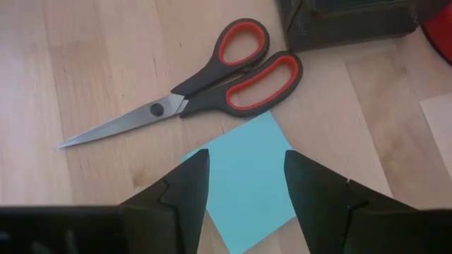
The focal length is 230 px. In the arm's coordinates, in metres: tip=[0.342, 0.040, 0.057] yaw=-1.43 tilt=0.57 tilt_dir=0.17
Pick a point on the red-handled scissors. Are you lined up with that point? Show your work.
Red-handled scissors: at (211, 77)
Where the gripper would land: (241, 168)
Offset right in the image ≈ -0.022 m
Offset up in the image ≈ 0.070 m
Image right, in the arm's axes = (cos(yaw), sin(yaw)) = (cos(-1.43), sin(-1.43)) = (0.140, -0.990)
Image up, in the arm's axes = (-sin(yaw), cos(yaw)) = (0.990, 0.140)
Move = offset right × image right + offset up × image up = -0.022 × (0.140, -0.990) + 0.070 × (0.990, 0.140) = (0.066, 0.032) m
Target = tip + move = (0.342, 0.040) + (0.066, 0.032) = (0.408, 0.072) m
Distance to move = √(0.066² + 0.032²) = 0.073 m
Lined up (within 0.02 m)? 0.073 ≥ 0.02, so no
